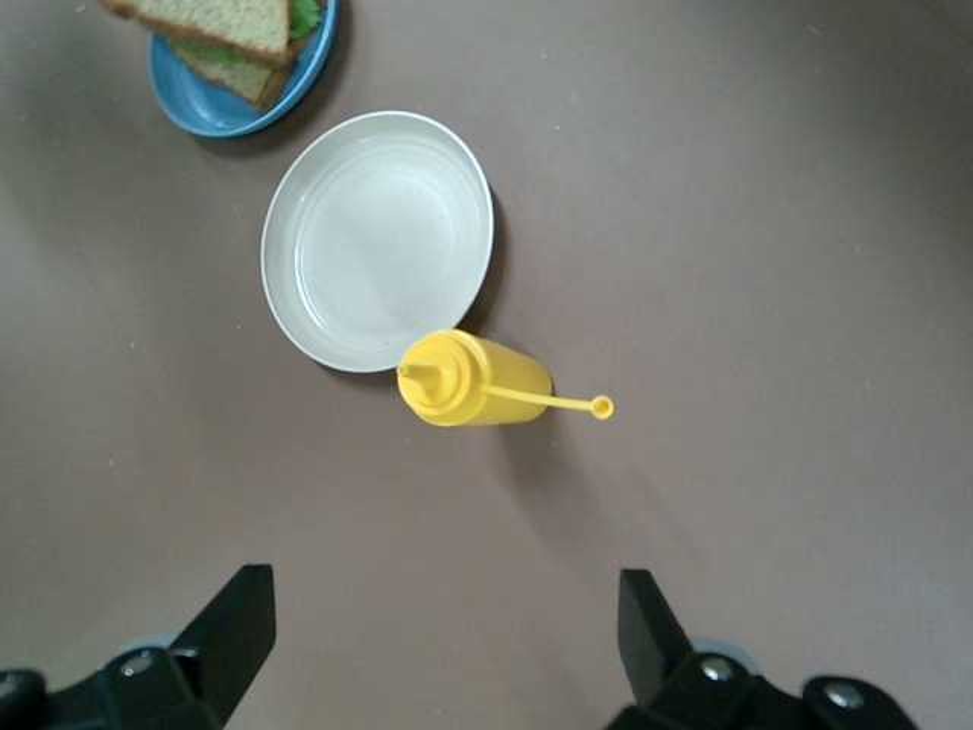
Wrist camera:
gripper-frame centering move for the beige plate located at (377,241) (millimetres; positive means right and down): (-74, -123)
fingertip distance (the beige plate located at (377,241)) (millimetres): 343
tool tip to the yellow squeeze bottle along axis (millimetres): 115
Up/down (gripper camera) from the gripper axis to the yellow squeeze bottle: up
